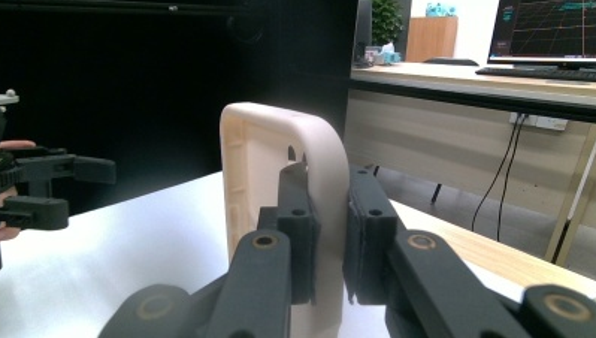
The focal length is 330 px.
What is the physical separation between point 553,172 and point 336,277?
1.467 meters

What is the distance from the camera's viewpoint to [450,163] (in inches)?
57.81

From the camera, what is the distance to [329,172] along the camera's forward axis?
87 millimetres

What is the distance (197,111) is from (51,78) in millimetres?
544

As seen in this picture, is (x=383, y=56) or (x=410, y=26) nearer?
(x=383, y=56)

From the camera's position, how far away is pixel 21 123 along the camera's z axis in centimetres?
106.1

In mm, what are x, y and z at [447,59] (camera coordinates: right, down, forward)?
(887, -652, 1933)

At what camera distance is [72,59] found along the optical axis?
1.104 m

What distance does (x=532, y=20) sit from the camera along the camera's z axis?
4.631 feet

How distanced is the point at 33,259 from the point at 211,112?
1.171 metres

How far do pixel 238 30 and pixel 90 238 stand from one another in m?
1.285

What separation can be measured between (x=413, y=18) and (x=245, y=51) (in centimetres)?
339.6

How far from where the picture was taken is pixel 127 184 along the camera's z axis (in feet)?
4.381

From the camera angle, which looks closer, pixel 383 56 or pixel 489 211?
pixel 489 211

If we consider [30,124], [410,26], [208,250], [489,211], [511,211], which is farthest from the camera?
[410,26]

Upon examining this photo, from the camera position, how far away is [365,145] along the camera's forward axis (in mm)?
1792

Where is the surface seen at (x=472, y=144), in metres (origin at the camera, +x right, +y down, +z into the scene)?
(0.737, -0.104, 1.374)

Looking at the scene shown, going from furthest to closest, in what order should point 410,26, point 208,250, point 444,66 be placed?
point 410,26, point 444,66, point 208,250

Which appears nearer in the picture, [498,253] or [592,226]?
[498,253]

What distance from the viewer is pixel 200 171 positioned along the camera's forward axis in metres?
1.558

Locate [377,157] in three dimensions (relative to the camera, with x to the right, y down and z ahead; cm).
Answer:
(42.6, -6.0, 175.5)

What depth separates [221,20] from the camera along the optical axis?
143.5 cm

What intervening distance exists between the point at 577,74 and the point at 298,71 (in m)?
1.120
